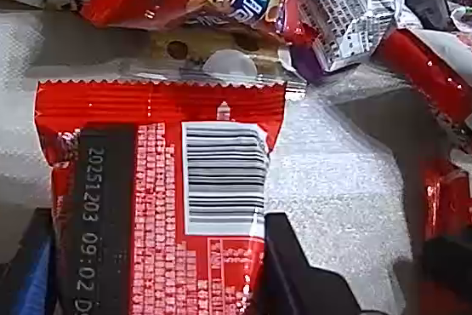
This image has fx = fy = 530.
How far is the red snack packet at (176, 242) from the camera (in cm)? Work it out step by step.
True size ≈ 3.9 cm
Endpoints: (56, 242), (262, 243)
Size in pixels = √((262 − 56)² + (243 − 242)²) = 206 px
Depth = focal length × true size / size in pixels = 530 × 3.9 / 206 = 10.0 cm
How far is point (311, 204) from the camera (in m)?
0.188
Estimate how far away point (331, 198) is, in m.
0.191
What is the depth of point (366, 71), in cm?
24.2
